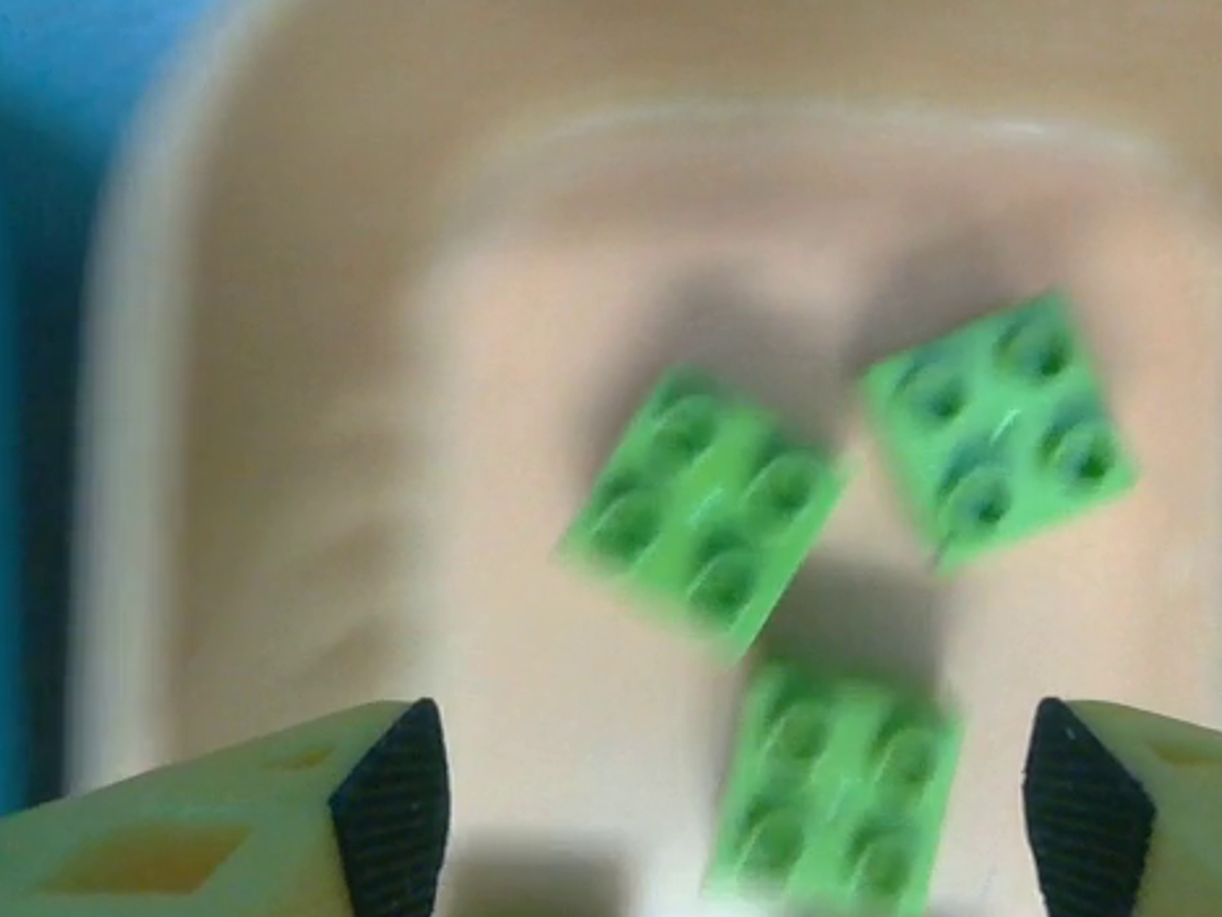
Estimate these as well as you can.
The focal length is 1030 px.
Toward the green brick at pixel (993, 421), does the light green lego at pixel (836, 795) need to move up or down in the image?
up
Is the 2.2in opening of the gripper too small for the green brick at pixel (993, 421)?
no
